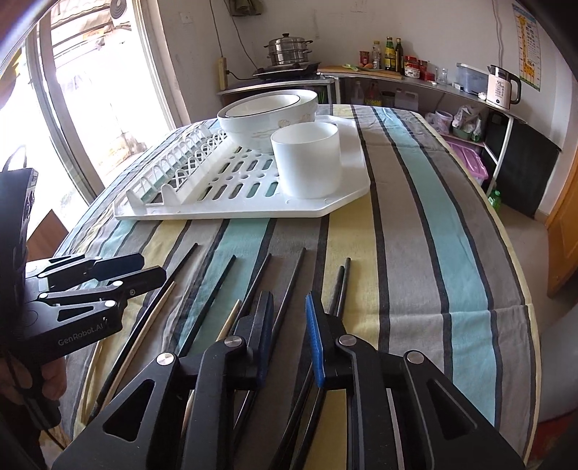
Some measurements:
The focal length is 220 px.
is the point at (412, 170) closer than 21 inches to the camera
Reply YES or NO. -> YES.
is the point at (182, 200) closer than 6 inches to the camera
Reply YES or NO. -> NO.
is the point at (436, 359) closer than 3 inches to the camera
Reply YES or NO. -> NO.
is the point at (116, 243) closer than 5 inches to the camera
Reply YES or NO. -> NO.
is the point at (394, 270) closer than 16 inches to the camera
Reply YES or NO. -> YES.
is the point at (373, 210) closer than 10 inches to the camera
Reply YES or NO. -> YES.
What's the as-the-crow-flies distance from the point at (436, 359) to the point at (182, 200) (inches)? Just the number. -> 12.2
Find the real distance, not the image one, between the point at (394, 270) and the point at (373, 210). Give it in inches. Just the number. -> 2.9
